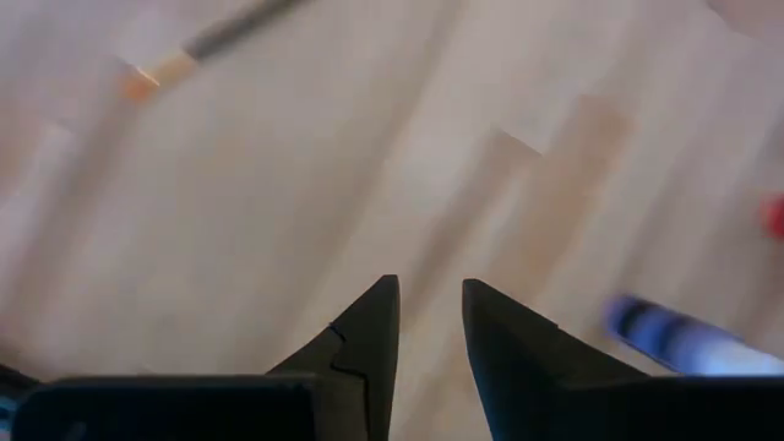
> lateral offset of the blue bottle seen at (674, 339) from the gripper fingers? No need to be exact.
15 cm right, approximately.
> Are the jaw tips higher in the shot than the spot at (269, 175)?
No.
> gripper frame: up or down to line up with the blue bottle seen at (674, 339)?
It's down in the gripper's frame.
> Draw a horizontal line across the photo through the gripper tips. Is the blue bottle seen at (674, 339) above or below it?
The blue bottle seen at (674, 339) appears below the gripper tips in the photo.
